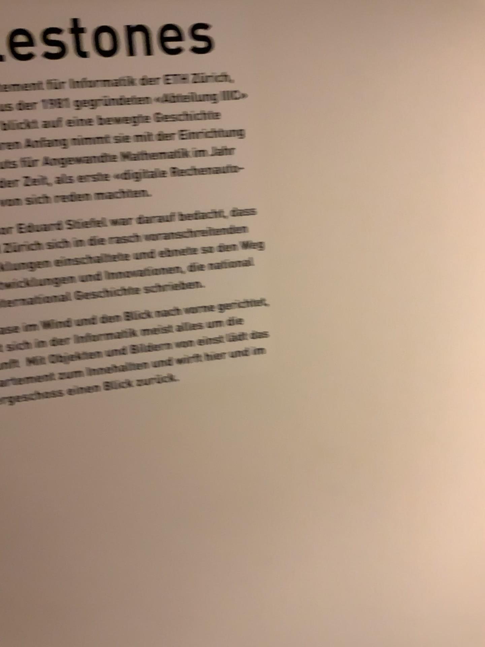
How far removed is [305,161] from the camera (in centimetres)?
105

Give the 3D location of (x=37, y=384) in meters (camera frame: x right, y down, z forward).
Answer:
(-0.38, 0.13, 1.02)

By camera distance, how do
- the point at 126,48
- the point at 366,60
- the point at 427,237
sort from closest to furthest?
the point at 126,48 < the point at 366,60 < the point at 427,237

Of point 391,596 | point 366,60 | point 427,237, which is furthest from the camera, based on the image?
point 391,596

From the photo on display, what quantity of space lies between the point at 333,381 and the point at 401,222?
1.16 feet

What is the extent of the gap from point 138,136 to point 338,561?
0.96 metres

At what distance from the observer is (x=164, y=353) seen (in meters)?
1.05

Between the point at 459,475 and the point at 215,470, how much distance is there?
1.79 ft

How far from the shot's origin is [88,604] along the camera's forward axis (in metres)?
1.09

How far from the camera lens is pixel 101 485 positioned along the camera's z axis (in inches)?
41.9

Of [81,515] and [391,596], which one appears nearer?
[81,515]

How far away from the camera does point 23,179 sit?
97cm

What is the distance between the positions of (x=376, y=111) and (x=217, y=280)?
0.46 metres

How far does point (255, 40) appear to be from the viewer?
3.30 feet

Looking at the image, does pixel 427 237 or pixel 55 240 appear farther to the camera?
pixel 427 237

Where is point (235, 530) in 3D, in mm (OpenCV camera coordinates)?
(-13, 444, 1121)

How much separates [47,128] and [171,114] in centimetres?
22

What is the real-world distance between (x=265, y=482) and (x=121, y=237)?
57 centimetres

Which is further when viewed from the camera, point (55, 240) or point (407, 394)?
point (407, 394)

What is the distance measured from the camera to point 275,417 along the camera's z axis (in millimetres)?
1105

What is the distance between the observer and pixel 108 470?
3.48ft

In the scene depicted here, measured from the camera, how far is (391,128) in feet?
3.52

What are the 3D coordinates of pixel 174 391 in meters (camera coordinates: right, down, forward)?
(-0.13, 0.15, 1.06)
